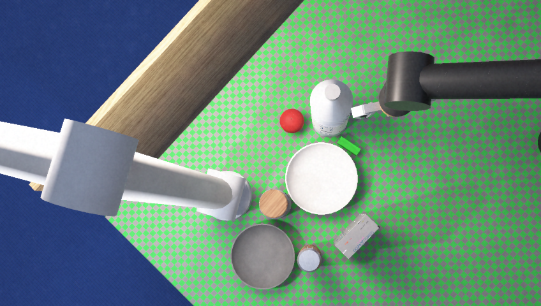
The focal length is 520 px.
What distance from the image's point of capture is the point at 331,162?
50.47 inches

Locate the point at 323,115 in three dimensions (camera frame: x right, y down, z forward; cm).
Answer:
(10.7, -7.6, 105.6)

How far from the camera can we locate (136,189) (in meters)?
0.716

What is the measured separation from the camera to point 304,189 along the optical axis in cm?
128.2

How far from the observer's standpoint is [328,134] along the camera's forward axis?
1.242m

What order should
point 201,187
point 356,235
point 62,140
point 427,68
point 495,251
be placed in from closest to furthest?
point 62,140 < point 427,68 < point 201,187 < point 356,235 < point 495,251

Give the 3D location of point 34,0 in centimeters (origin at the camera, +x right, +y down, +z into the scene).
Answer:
(-99.2, -64.3, 219.4)

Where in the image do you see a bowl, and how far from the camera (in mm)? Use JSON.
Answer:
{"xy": [262, 256], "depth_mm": 1274}

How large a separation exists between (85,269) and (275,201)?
1184 millimetres

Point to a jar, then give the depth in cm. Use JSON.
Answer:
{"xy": [275, 204], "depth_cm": 118.5}

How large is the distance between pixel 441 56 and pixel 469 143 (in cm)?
22.7

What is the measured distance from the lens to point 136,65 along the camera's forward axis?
2.119 meters

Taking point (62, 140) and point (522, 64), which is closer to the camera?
point (62, 140)

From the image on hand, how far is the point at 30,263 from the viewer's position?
206.9 cm

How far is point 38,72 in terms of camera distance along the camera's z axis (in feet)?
7.073

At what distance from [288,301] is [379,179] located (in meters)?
0.371

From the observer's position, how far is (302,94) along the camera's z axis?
1313 millimetres

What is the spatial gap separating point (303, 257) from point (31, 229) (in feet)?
4.590

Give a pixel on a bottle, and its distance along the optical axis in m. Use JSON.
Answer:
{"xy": [330, 107], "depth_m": 1.028}

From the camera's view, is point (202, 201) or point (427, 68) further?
point (202, 201)
